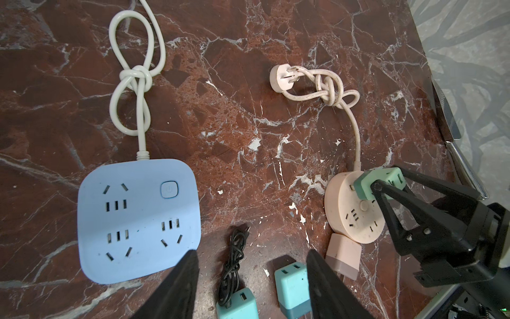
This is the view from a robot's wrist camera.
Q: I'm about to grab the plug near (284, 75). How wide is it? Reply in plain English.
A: The plug near (284, 75) is approximately 0.045m in width.
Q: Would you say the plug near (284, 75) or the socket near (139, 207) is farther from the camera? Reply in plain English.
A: In terms of distance to the camera, between the plug near (284, 75) and the socket near (139, 207) the larger belongs to the plug.
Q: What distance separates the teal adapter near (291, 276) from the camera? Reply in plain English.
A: From the lens, the teal adapter near (291, 276) is about 0.215m away.
